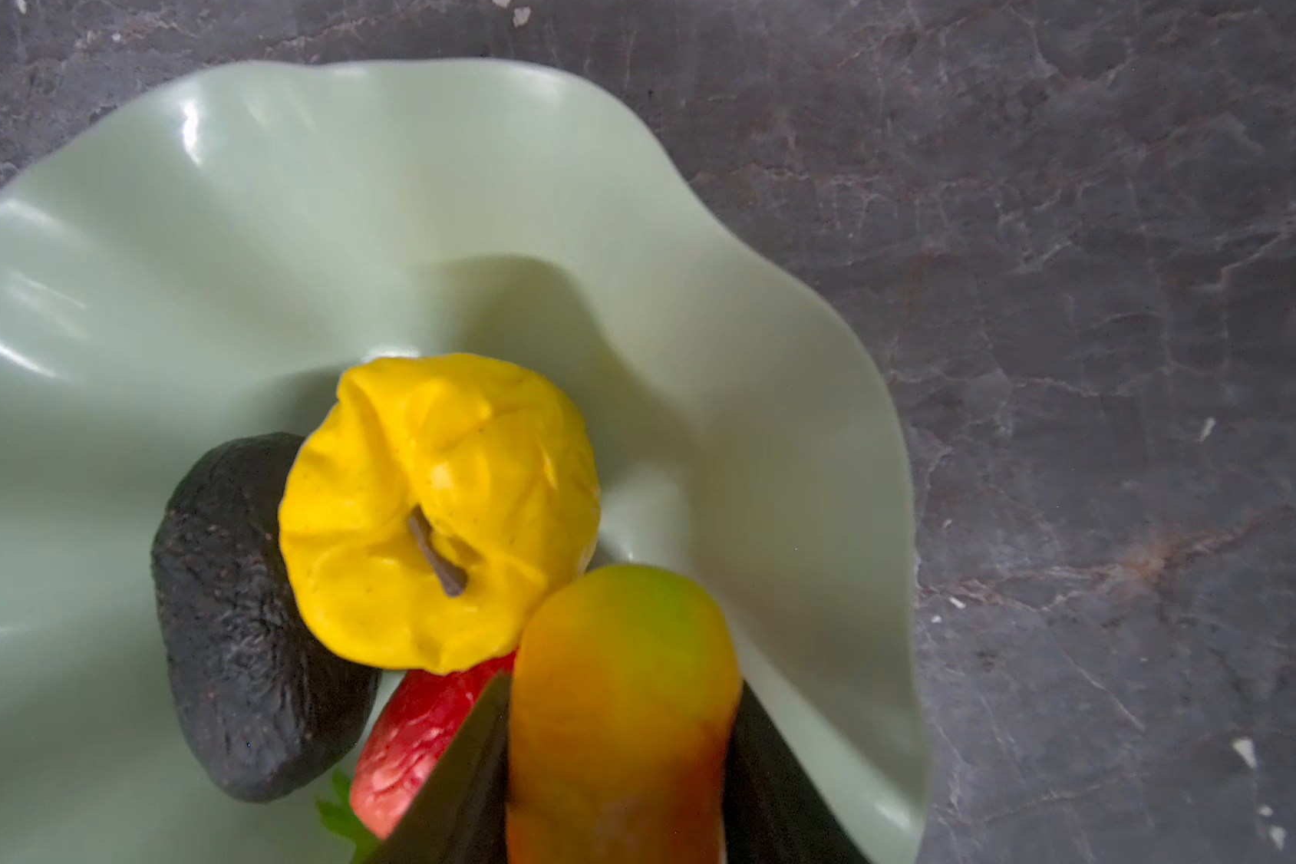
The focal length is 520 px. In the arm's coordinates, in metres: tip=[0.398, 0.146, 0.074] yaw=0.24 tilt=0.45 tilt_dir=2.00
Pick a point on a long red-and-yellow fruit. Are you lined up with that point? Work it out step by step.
Long red-and-yellow fruit: at (628, 683)
Spot straight below the gripper: (637, 698)
Error right in the image ≈ 0.001 m
Error up in the image ≈ 0.014 m
Image right, in the arm's axes = (cos(yaw), sin(yaw)) = (cos(0.24), sin(0.24)) = (0.971, 0.238)
Image up, in the arm's axes = (-sin(yaw), cos(yaw)) = (-0.238, 0.971)
Move = error right × image right + error up × image up = 0.001 × (0.971, 0.238) + 0.014 × (-0.238, 0.971) = (-0.002, 0.014) m
Goal = tip + move = (0.398, 0.146) + (-0.002, 0.014) = (0.396, 0.160) m
Length of the move = √((-0.002)² + 0.014²) = 0.014 m
Lined up (within 0.02 m)? 0.014 < 0.02, so yes
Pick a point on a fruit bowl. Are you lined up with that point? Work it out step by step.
Fruit bowl: at (285, 222)
Spot straight below the gripper: (637, 698)
Error right in the image ≈ -0.081 m
Error up in the image ≈ 0.088 m
Image right, in the arm's axes = (cos(yaw), sin(yaw)) = (cos(0.24), sin(0.24)) = (0.971, 0.238)
Image up, in the arm's axes = (-sin(yaw), cos(yaw)) = (-0.238, 0.971)
Move = error right × image right + error up × image up = -0.081 × (0.971, 0.238) + 0.088 × (-0.238, 0.971) = (-0.100, 0.066) m
Goal = tip + move = (0.398, 0.146) + (-0.100, 0.066) = (0.298, 0.212) m
Length of the move = √((-0.100)² + 0.066²) = 0.120 m
Lined up (within 0.02 m)? 0.120 ≥ 0.02, so no
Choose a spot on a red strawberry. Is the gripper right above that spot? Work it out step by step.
Red strawberry: at (423, 715)
Spot straight below the gripper: (637, 698)
Error right in the image ≈ -0.053 m
Error up in the image ≈ -0.021 m
Image right, in the arm's axes = (cos(yaw), sin(yaw)) = (cos(0.24), sin(0.24)) = (0.971, 0.238)
Image up, in the arm's axes = (-sin(yaw), cos(yaw)) = (-0.238, 0.971)
Move = error right × image right + error up × image up = -0.053 × (0.971, 0.238) + (-0.021) × (-0.238, 0.971) = (-0.046, -0.033) m
Goal = tip + move = (0.398, 0.146) + (-0.046, -0.033) = (0.352, 0.113) m
Length of the move = √((-0.046)² + (-0.033)²) = 0.057 m
Lined up (within 0.02 m)? 0.057 ≥ 0.02, so no
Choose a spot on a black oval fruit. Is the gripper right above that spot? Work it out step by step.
Black oval fruit: at (275, 702)
Spot straight below the gripper: (637, 698)
Error right in the image ≈ -0.089 m
Error up in the image ≈ -0.017 m
Image right, in the arm's axes = (cos(yaw), sin(yaw)) = (cos(0.24), sin(0.24)) = (0.971, 0.238)
Image up, in the arm's axes = (-sin(yaw), cos(yaw)) = (-0.238, 0.971)
Move = error right × image right + error up × image up = -0.089 × (0.971, 0.238) + (-0.017) × (-0.238, 0.971) = (-0.082, -0.038) m
Goal = tip + move = (0.398, 0.146) + (-0.082, -0.038) = (0.316, 0.108) m
Length of the move = √((-0.082)² + (-0.038)²) = 0.090 m
Lined up (within 0.02 m)? 0.090 ≥ 0.02, so no
